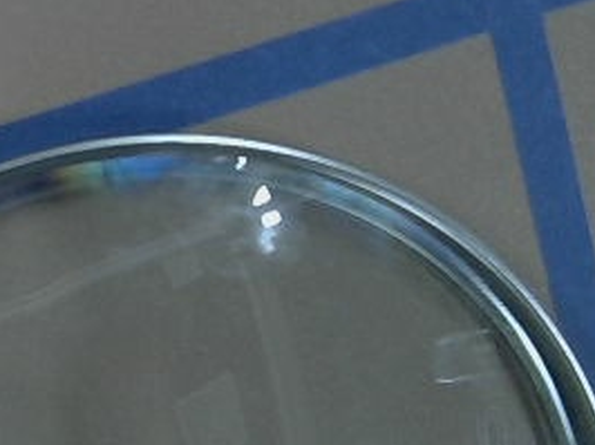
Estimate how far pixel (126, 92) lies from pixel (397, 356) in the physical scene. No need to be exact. About 7cm, straight-line.
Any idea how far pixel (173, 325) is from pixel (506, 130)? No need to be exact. roughly 7cm
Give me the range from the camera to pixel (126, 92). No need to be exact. Roughly 18cm.
